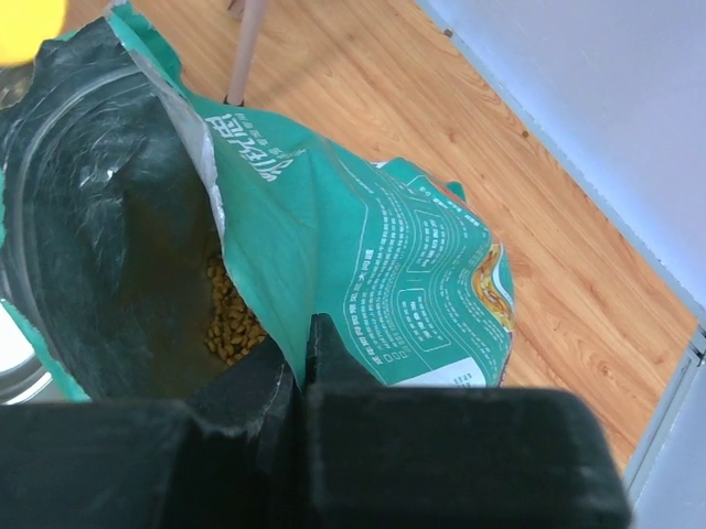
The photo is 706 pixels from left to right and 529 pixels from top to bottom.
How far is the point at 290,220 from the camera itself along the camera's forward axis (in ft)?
0.445

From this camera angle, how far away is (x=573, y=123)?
0.566 meters

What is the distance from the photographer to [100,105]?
14.0 centimetres

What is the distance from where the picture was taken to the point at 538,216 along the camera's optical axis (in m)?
0.554

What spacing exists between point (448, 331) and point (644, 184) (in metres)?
0.510

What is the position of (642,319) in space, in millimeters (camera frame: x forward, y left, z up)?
(590, -350, -66)

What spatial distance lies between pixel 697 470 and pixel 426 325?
23.48 inches

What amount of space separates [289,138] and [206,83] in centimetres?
31.2

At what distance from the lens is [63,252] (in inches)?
5.27

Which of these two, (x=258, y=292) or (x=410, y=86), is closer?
(x=258, y=292)

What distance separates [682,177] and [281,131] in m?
0.534

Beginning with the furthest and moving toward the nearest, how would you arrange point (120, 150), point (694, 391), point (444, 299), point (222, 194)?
point (694, 391), point (444, 299), point (120, 150), point (222, 194)

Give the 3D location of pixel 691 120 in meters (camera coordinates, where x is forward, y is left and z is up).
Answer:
(0.484, -0.335, 0.143)

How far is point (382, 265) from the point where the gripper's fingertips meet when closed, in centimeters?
3.9

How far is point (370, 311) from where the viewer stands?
168 mm

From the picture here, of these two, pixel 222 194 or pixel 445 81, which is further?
pixel 445 81

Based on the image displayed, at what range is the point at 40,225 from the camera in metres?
0.130

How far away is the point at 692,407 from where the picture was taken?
63.8 cm

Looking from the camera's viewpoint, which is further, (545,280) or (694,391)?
(694,391)

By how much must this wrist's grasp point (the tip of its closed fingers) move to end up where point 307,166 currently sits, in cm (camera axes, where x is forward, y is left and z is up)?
(1.4, 0.2, 5.1)

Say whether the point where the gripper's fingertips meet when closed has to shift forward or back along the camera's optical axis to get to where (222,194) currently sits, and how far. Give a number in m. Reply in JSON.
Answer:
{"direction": "back", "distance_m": 0.029}

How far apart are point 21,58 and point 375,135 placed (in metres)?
0.376

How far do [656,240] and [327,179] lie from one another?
0.597 meters

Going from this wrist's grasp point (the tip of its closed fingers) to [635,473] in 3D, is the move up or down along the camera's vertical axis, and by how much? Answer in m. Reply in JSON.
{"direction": "down", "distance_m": 0.230}

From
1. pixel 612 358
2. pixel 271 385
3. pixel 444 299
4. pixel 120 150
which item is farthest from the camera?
pixel 612 358

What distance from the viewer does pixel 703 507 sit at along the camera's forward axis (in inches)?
21.40

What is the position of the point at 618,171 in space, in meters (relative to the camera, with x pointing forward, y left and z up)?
(0.577, -0.315, 0.111)
